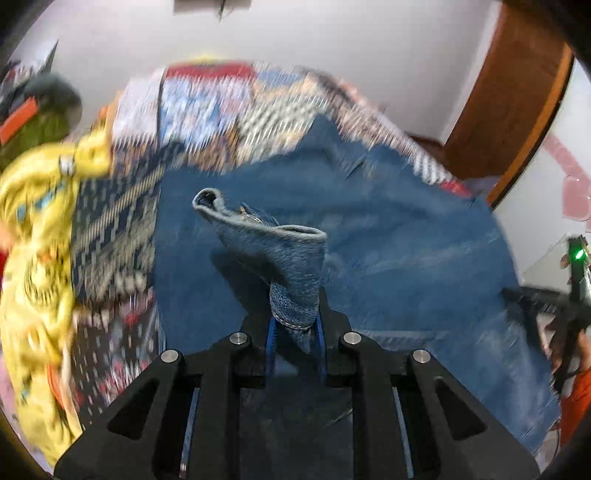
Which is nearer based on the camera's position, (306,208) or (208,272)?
(208,272)

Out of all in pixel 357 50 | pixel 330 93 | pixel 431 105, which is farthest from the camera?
pixel 431 105

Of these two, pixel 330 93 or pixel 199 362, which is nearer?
pixel 199 362

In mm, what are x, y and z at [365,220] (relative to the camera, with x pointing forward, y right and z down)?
(241, 77, -20)

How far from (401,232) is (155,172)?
14.52 inches

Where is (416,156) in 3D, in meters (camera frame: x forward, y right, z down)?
(0.471, 0.295, -0.200)

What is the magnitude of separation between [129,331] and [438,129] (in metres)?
2.447

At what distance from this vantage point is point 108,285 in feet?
0.564

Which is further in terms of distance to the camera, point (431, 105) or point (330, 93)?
point (431, 105)

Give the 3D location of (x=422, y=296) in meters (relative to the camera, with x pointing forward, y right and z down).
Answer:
(0.192, 0.124, 0.057)

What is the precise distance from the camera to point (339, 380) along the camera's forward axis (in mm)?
65

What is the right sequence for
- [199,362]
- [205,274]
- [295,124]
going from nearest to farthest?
[199,362], [205,274], [295,124]

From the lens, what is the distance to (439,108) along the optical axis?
147.0cm

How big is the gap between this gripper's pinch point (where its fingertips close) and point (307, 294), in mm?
44

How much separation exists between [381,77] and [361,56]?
23.9cm

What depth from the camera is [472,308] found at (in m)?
0.187

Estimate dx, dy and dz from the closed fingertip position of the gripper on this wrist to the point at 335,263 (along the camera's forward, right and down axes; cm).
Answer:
(6.9, 3.6, -1.2)

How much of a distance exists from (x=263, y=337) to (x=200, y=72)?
610mm

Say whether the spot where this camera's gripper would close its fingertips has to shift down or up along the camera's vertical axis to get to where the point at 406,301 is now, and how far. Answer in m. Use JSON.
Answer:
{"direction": "down", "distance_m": 0.024}

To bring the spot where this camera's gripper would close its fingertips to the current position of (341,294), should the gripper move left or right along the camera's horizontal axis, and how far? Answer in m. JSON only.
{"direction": "right", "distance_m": 0.038}

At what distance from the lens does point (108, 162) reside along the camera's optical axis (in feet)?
0.992

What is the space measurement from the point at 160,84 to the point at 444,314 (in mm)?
638

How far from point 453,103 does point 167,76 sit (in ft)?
7.262

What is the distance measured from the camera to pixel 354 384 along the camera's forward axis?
0.199ft

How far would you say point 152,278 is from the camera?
193 mm

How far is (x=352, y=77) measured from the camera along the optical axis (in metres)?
1.194

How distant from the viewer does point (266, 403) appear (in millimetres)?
128
